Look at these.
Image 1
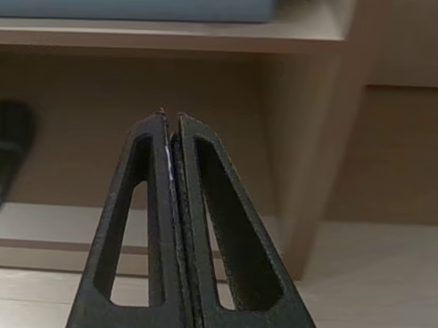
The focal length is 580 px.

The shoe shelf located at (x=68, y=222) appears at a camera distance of 0.860 metres.
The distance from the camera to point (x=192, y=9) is 0.617 metres.
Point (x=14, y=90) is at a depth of 1.077 metres.
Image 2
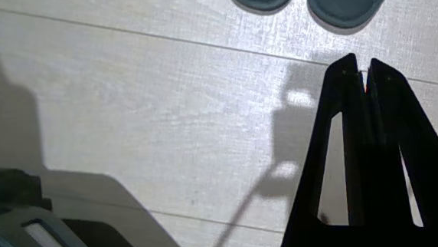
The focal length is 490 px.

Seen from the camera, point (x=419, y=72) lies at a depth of 0.525 metres.
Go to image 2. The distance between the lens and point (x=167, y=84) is 0.581 metres.
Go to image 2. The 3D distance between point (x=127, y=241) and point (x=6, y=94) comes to 0.215 metres.
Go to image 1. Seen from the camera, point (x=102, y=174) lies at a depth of 0.932 metres.
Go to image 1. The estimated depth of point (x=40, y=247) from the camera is 0.835 metres.
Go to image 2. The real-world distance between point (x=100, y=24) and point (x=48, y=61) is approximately 0.072 metres.
